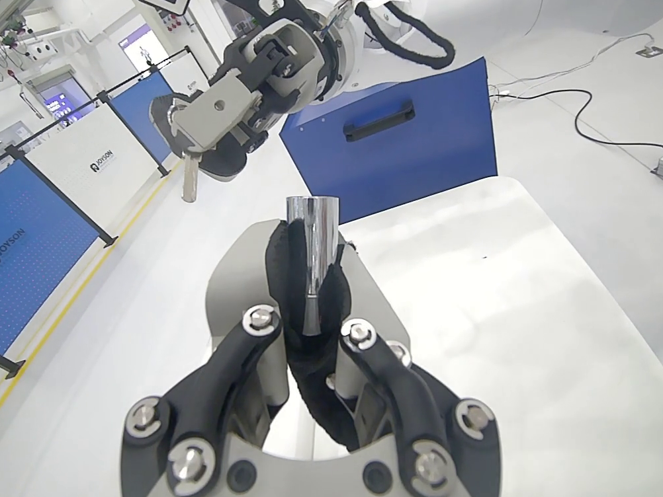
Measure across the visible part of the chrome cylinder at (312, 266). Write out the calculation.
Actual size ≈ 5.1 cm
Edges: (312, 196), (312, 335)
Size in pixels = 335 − 196 = 139 px
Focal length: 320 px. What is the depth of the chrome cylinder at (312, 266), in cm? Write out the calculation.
Distance from the camera = focal length × actual size / size in pixels = 320 × 5.1 / 139 = 11.7 cm
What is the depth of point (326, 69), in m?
0.241
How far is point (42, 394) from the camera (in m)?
1.870
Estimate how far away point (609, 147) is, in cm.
132.4
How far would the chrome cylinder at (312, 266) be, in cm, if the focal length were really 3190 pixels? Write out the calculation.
Distance from the camera = focal length × actual size / size in pixels = 3190 × 5.1 / 139 = 117.0 cm
